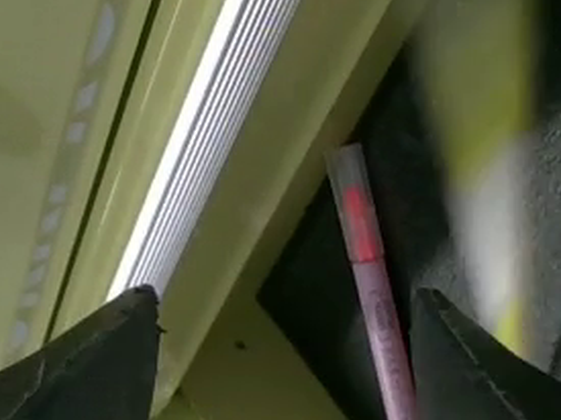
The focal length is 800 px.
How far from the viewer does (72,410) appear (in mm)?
102

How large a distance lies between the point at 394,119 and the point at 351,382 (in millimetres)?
102

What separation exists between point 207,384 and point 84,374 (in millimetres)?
192

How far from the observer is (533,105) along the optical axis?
0.223 metres

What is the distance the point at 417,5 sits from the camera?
0.244 m

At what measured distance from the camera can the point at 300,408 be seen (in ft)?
0.986

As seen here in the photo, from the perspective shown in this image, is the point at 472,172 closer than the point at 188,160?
No

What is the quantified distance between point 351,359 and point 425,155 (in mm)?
86

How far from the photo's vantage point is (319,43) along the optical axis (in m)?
0.164

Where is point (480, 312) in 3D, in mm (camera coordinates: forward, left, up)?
(250, -63, -32)

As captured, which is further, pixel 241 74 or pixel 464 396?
pixel 241 74

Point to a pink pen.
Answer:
(376, 333)

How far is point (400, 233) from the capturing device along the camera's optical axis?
0.267 meters

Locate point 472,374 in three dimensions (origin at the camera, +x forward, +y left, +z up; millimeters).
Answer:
(99, -24, -21)

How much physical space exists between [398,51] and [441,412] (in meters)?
0.158

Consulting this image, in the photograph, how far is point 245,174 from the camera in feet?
0.612

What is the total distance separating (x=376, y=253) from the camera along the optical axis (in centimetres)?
26.9

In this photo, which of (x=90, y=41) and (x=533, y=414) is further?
(x=90, y=41)
